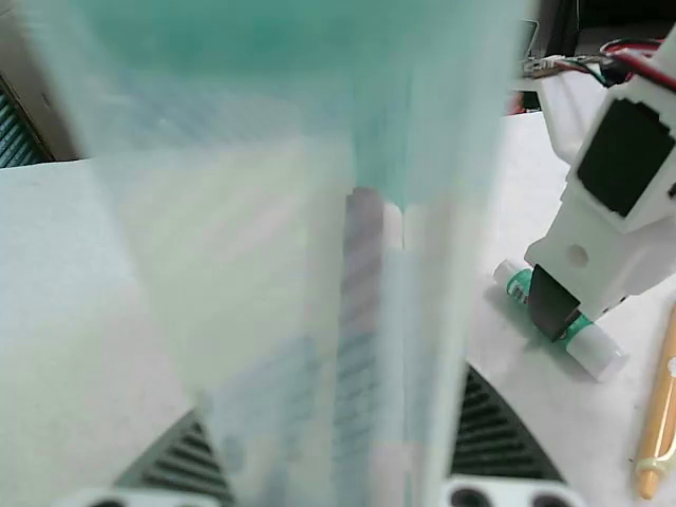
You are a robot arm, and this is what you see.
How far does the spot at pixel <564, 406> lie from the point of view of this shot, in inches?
about 8.4 in

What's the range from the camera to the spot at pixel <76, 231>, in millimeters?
about 293 mm

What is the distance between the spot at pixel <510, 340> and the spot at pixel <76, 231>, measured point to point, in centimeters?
about 25.5 cm

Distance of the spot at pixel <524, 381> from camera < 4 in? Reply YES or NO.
NO

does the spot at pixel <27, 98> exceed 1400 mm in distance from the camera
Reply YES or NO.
NO

